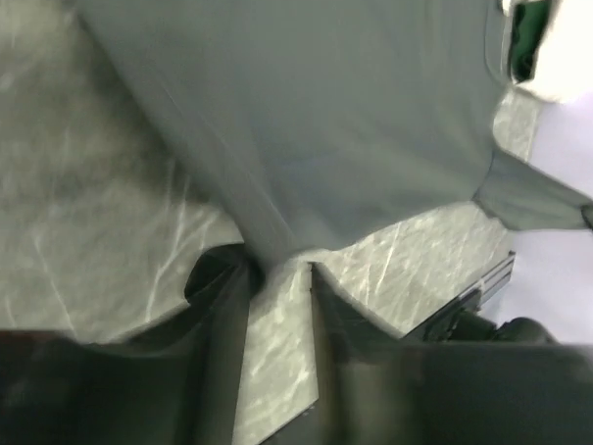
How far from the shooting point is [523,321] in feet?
1.944

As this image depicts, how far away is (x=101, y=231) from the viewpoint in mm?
219

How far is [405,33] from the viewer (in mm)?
355

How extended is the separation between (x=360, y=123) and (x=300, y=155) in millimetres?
75

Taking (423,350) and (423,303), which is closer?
(423,350)

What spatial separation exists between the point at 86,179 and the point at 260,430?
0.295 m

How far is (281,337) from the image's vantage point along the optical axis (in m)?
0.358

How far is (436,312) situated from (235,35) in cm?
53.1

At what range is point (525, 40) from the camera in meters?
0.525

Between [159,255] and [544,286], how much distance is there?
0.844 meters

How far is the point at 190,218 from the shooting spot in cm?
25.7

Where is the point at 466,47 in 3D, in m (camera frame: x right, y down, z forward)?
(0.199, -0.205, 0.446)

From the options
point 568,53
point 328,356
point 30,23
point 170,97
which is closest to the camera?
point 328,356

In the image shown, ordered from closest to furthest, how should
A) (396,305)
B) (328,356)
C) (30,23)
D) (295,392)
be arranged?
1. (328,356)
2. (30,23)
3. (295,392)
4. (396,305)

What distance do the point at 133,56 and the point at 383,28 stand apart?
223 millimetres

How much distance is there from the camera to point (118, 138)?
0.692 feet

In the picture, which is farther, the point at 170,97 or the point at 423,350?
the point at 170,97

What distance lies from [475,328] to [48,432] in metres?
0.687

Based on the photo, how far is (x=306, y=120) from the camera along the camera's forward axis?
0.299 m

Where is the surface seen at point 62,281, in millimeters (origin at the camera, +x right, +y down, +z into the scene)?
(-130, 33, 211)

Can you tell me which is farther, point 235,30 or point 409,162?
point 409,162

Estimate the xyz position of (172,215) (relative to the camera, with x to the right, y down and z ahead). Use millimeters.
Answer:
(-80, -5, 247)

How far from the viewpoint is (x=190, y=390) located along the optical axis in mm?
64
